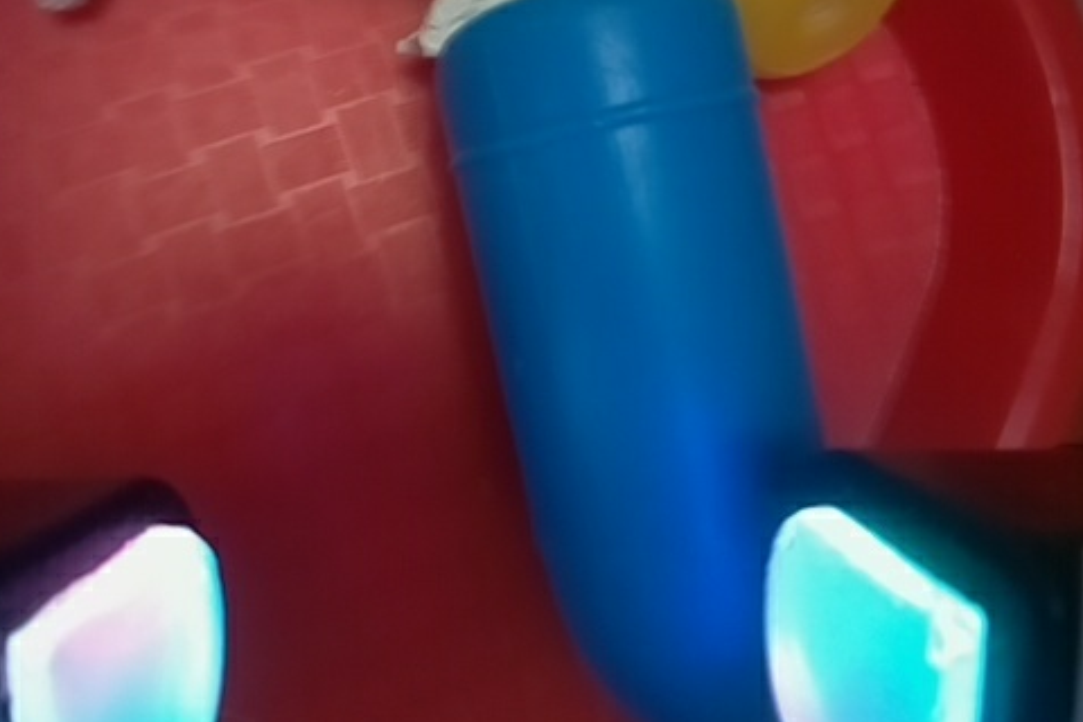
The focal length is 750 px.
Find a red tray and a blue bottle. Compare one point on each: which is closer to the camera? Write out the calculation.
Red tray: at (143, 235), depth: about 8.8 cm
Blue bottle: at (601, 102), depth: about 6.7 cm
Comparison: 6.7 < 8.8
Closer: blue bottle
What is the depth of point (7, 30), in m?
0.09
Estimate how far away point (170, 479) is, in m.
0.09
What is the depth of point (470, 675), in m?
0.10
